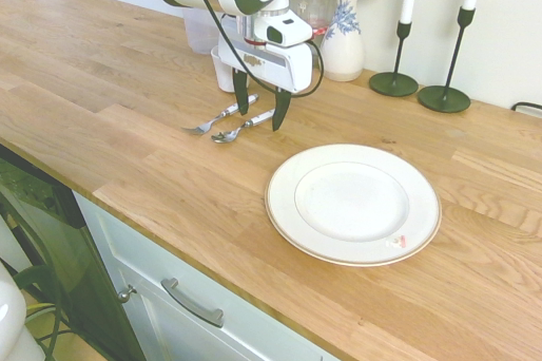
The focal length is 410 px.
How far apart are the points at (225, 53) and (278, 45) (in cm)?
14.9
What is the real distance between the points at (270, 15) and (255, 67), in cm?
10.4
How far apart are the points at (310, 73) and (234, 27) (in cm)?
16.0
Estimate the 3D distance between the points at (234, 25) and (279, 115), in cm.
17.5
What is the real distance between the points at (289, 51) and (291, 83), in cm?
5.7
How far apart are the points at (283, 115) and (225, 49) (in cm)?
16.2
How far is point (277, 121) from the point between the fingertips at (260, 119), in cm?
5.6
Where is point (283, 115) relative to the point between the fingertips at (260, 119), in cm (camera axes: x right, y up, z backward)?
4.3, 0.4, 4.4
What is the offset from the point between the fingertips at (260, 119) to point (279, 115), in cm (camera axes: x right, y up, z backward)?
3.7, 0.3, 5.2
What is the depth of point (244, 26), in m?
0.665
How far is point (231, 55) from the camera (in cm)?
75.5
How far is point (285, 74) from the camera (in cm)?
68.2
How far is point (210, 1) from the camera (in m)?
0.568
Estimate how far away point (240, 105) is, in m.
0.807
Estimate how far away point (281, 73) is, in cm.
68.8
